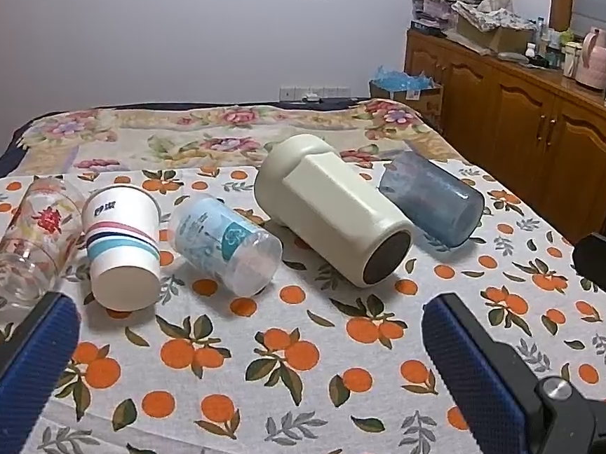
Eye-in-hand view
floral blanket pixel: (227, 138)
light blue printed cup (x, y): (224, 244)
pixel of the orange-print cloth: (227, 383)
wooden cabinet pixel: (558, 138)
